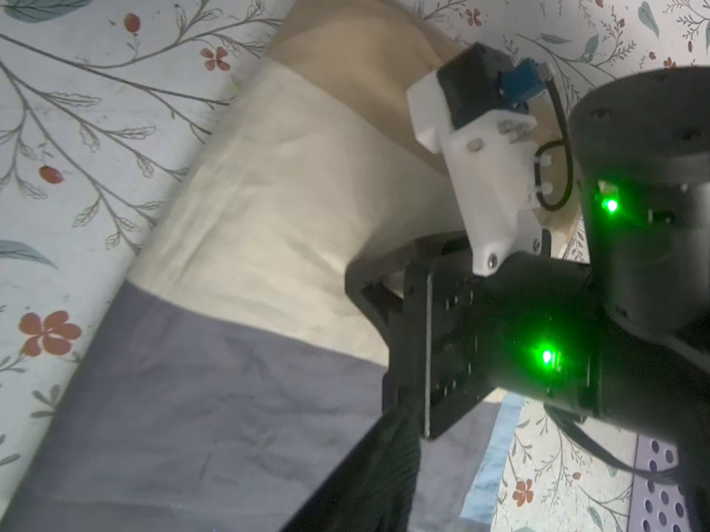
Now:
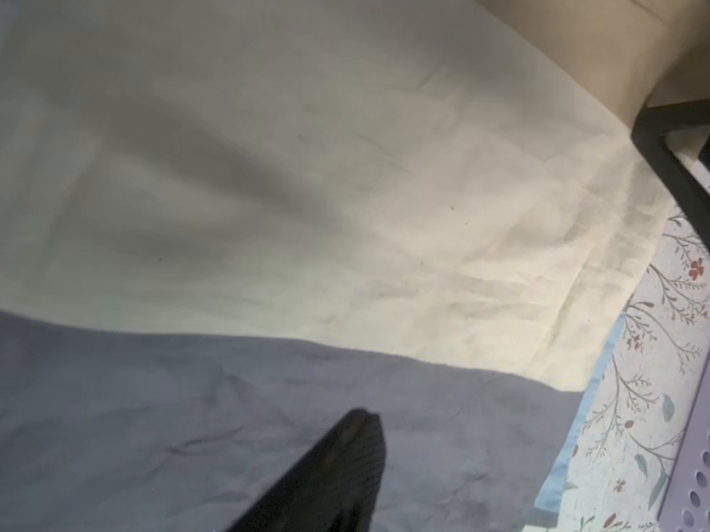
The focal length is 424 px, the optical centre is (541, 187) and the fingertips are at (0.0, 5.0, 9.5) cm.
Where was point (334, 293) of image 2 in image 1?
[320, 309]
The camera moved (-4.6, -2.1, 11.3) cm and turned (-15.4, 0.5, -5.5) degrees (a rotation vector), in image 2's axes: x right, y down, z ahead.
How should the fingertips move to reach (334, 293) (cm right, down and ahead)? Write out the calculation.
Match in image 1: (320, 309)
Lens distortion: small, but non-square pixels can throw off triangulation
Estimated depth ≈ 14.8 cm
Right of the camera ≈ -7.3 cm
Down from the camera ≈ 3.4 cm
From the fingertips = (right, down, depth) - fingertips = (-7.3, 3.4, 14.8) - (0.0, 5.0, 9.5) = (-7.3, -1.6, 5.3) cm
Is that point where the fingertips would close? no
